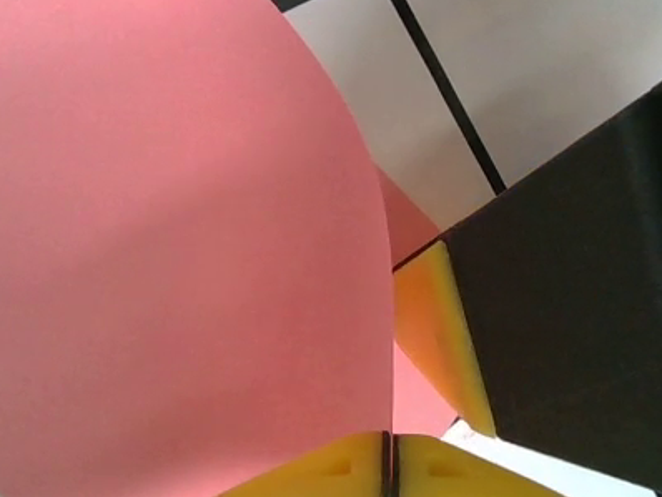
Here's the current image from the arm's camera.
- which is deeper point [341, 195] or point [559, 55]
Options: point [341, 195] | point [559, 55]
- point [559, 55]
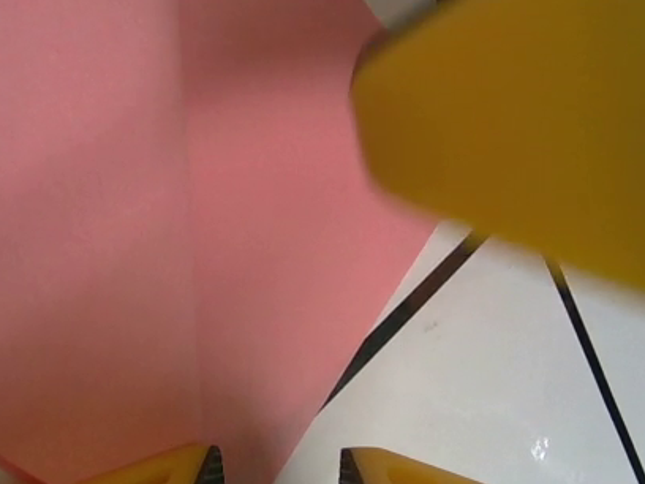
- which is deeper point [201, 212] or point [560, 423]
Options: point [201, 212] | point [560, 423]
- point [560, 423]
